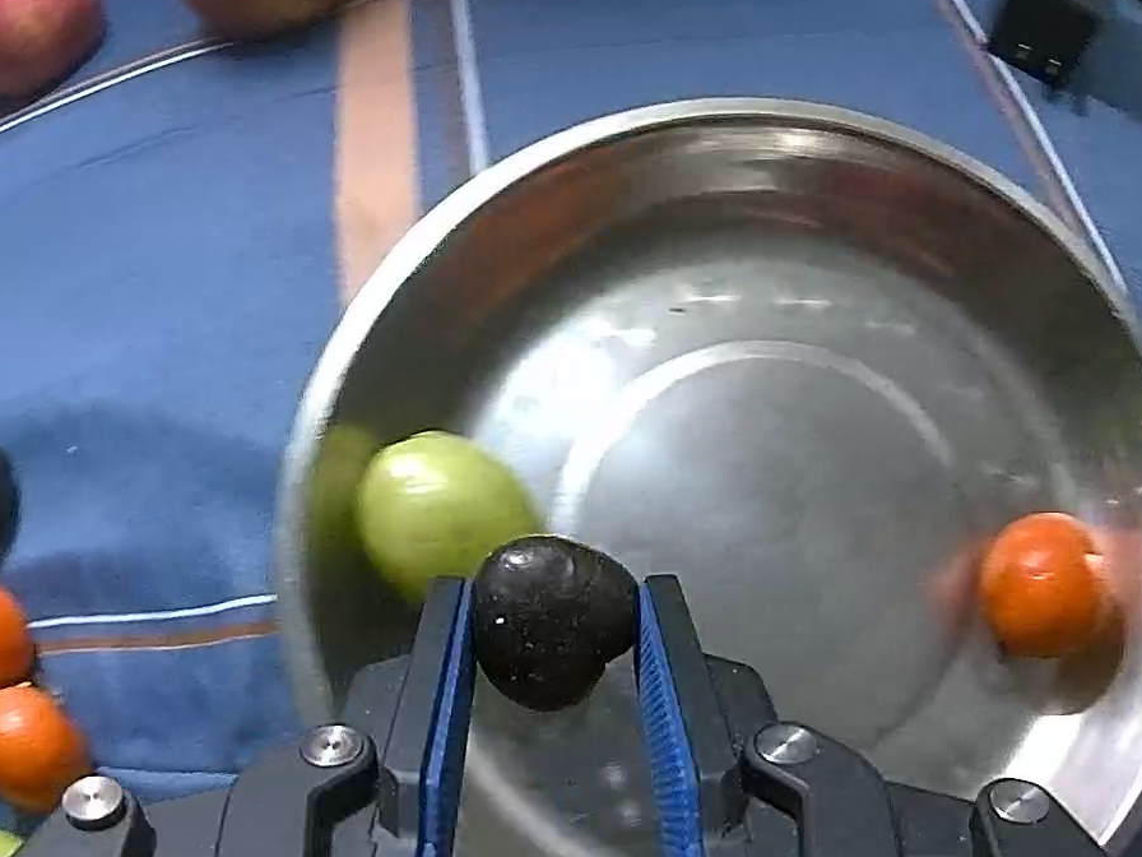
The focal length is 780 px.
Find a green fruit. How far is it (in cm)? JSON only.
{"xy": [442, 510], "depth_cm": 16.0}
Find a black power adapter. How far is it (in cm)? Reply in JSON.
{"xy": [1045, 17], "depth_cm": 21.1}
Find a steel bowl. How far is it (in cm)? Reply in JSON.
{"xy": [804, 500], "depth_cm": 18.9}
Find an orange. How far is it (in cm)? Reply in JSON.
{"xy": [1039, 583], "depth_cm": 14.8}
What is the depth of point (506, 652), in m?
0.109
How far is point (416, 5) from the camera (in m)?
0.263
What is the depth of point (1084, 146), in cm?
22.2
